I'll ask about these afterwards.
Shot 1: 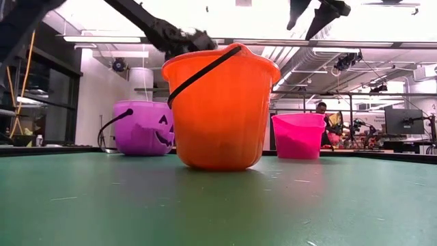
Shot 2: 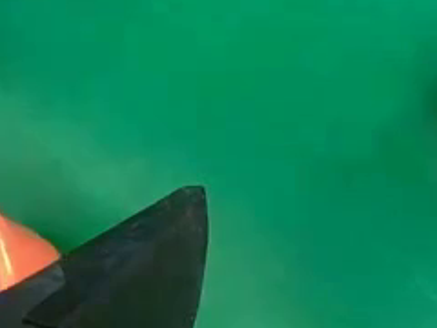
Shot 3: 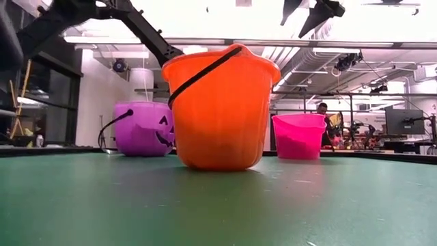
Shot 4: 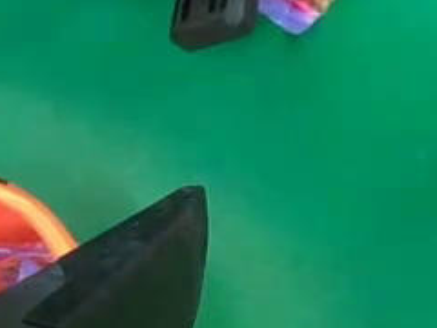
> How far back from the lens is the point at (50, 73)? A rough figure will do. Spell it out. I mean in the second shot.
four hundred fifty-three millimetres
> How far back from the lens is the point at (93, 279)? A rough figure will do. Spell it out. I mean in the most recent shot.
seventy-five millimetres
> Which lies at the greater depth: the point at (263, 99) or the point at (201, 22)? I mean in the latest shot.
the point at (263, 99)
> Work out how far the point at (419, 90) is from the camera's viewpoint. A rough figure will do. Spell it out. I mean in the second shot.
three hundred ninety-one millimetres
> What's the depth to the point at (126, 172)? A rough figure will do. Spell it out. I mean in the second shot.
four hundred twenty-five millimetres
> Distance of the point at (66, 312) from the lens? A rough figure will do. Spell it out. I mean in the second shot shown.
sixty-seven millimetres
